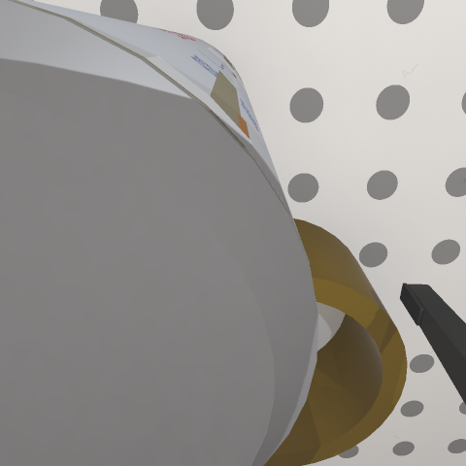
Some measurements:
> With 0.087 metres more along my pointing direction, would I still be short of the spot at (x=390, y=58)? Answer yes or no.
No
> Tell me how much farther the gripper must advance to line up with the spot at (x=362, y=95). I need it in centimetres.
4.9
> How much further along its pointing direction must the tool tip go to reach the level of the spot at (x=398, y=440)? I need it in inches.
2.0
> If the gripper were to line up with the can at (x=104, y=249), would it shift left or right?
left
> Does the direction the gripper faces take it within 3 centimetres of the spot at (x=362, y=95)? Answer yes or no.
No
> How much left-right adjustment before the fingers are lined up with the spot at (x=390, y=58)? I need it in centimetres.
right 4.1
